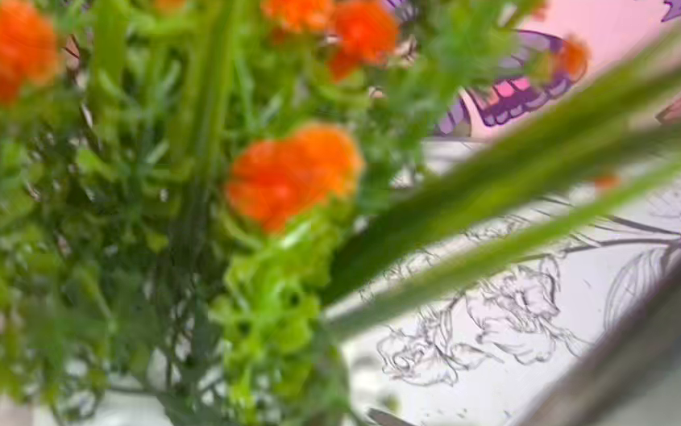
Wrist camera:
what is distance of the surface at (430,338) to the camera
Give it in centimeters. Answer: 36.4 cm
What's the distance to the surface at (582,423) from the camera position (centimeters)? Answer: 10.7 cm
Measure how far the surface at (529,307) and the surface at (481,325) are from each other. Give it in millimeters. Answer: 49 mm
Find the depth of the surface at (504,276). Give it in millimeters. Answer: 442 mm
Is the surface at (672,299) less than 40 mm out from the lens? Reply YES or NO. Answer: NO
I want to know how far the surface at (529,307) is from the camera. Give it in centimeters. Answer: 42.4 cm
